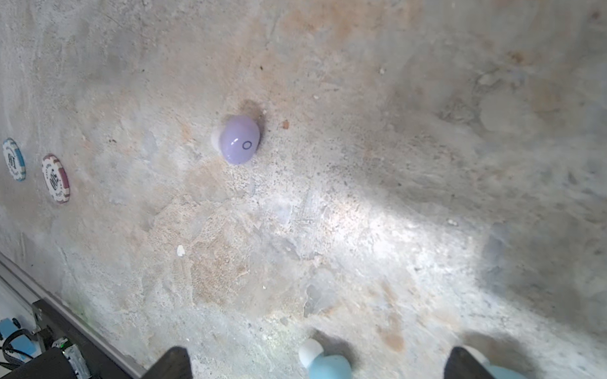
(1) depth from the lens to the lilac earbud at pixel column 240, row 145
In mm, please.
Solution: ~143 millimeters
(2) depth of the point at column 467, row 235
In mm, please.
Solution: ~112 millimeters
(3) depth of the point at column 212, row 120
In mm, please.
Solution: ~167 millimeters
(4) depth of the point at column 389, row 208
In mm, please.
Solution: ~126 millimeters
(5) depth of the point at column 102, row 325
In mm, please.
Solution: ~323 millimeters
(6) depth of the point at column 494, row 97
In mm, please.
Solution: ~97 millimeters
